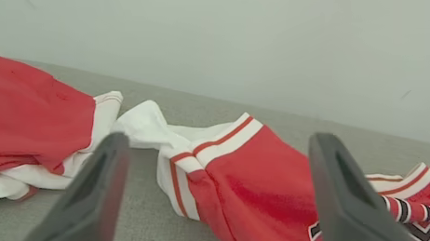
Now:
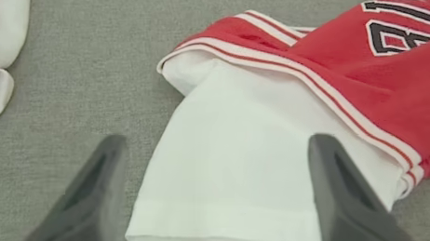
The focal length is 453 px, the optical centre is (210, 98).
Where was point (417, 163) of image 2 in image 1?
out of view
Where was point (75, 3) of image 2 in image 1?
hidden
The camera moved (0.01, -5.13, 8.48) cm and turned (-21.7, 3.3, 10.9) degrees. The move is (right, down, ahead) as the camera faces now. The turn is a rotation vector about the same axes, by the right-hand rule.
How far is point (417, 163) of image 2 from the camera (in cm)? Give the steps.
In image 1: out of view, so can't triangulate
Depth by eye ≈ 21.4 cm
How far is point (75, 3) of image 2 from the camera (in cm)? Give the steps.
In image 1: hidden, so can't triangulate
Depth by eye ≈ 31.1 cm
